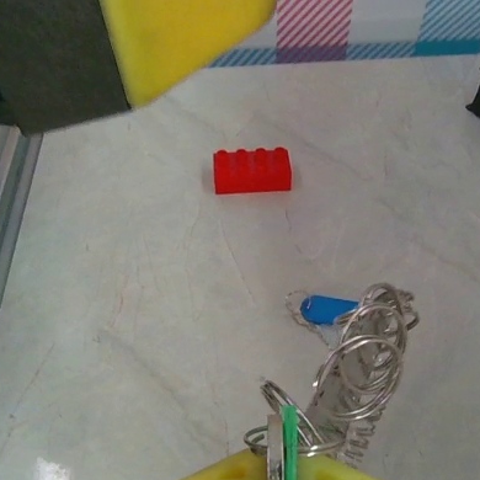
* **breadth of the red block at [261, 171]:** 3 centimeters.
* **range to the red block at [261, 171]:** 40 centimeters.
